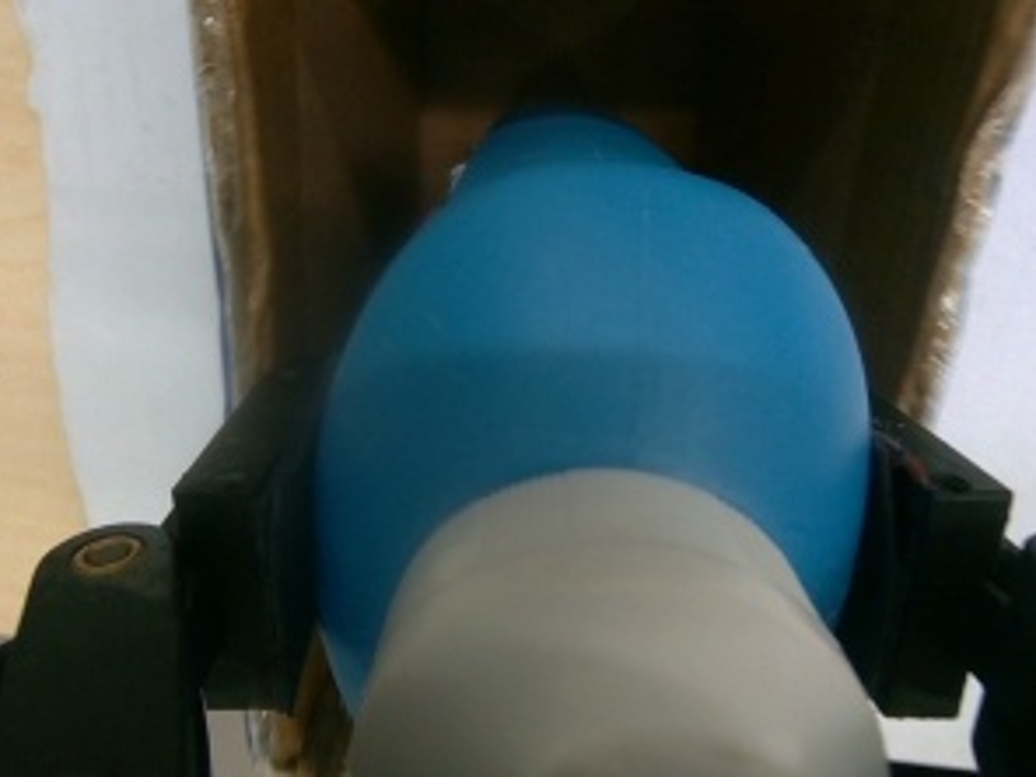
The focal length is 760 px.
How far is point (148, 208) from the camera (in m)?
0.267
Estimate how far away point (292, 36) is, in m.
0.114
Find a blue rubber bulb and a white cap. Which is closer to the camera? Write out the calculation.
Blue rubber bulb: at (603, 327), depth ≈ 6.9 cm
White cap: at (610, 645), depth ≈ 4.7 cm
Depths: 4.7 < 6.9
Closer to the camera: white cap
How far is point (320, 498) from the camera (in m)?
0.079
